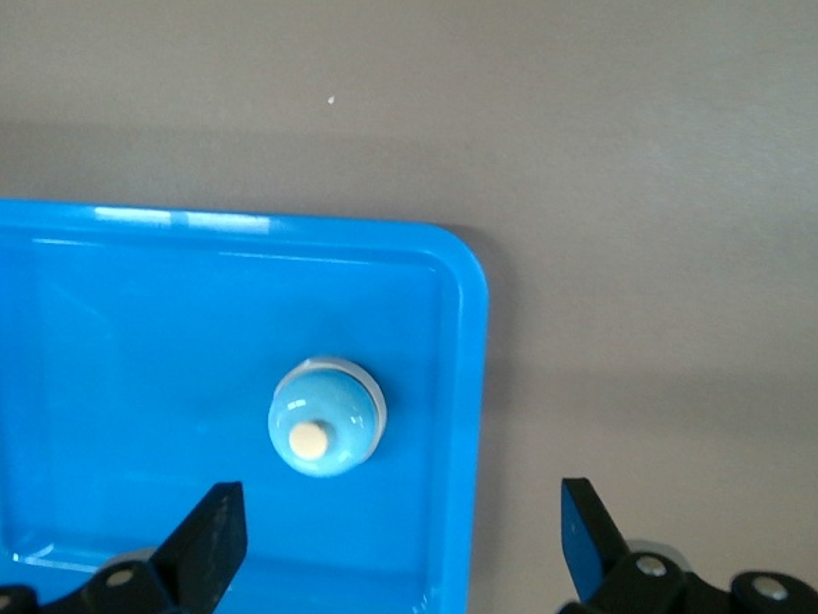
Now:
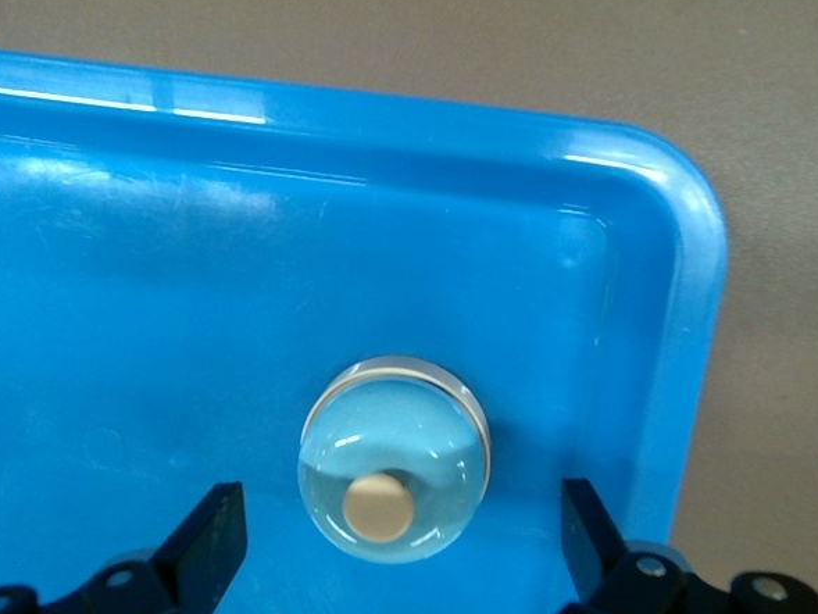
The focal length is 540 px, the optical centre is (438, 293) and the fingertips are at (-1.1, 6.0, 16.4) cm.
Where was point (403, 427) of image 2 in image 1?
[324, 396]
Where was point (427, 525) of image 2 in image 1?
[338, 450]
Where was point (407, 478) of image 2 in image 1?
[324, 424]
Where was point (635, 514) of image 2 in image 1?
[455, 440]
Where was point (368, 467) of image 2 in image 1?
[303, 419]
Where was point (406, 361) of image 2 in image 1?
[329, 359]
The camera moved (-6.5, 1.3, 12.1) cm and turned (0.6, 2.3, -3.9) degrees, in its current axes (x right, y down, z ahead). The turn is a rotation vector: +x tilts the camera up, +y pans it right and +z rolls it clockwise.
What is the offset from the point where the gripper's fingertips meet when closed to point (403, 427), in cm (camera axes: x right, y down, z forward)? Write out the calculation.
In image 1: (324, 396)
Lens distortion: small
With the camera's turn undone = (324, 396) rotated by (-0.6, -2.3, 3.9) degrees = (294, 394)
Shift in x = 294 - 403 = -109 px
Pixels from centre = 294 - 438 = -144 px
Depth = (focal length · move right - pixels from centre · move ahead) / shift = (540 · (-6.5) - (-144) · 12.1) / (-109) = (-3510 - (-1742.4)) / (-109) = -1767.6 / (-109) = 16.2 cm
Right of the camera = (x - centre x) · depth / focal length = (403 - 438) · 16.2 / 540 = -1.1 cm
Down from the camera = (y - centre y) · depth / focal length = (427 - 293) · 16.2 / 540 = 4.0 cm
Offset = (right, down, depth) - fingertips = (-1.1, 4.0, 16.2) - (-1.1, 6.0, 16.4) = (0.0, -2.0, -0.2) cm
Would the fingertips close on that exact spot? no
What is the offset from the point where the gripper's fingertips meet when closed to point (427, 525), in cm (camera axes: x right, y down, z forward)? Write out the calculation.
In image 1: (338, 450)
Lens distortion: small
With the camera's turn undone = (338, 450) rotated by (-0.6, -2.3, 3.9) degrees = (304, 450)
Shift in x = 304 - 427 = -123 px
Pixels from centre = 304 - 438 = -134 px
Depth = (focal length · move right - pixels from centre · move ahead) / shift = (540 · (-6.5) - (-134) · 12.1) / (-123) = (-3510 - (-1621.4)) / (-123) = -1888.6 / (-123) = 15.4 cm
Right of the camera = (x - centre x) · depth / focal length = (427 - 438) · 15.4 / 540 = -0.3 cm
Down from the camera = (y - centre y) · depth / focal length = (525 - 293) · 15.4 / 540 = 6.6 cm
Offset = (right, down, depth) - fingertips = (-0.3, 6.6, 15.4) - (-1.1, 6.0, 16.4) = (0.8, 0.6, -1.0) cm
Would the fingertips close on that exact spot? yes
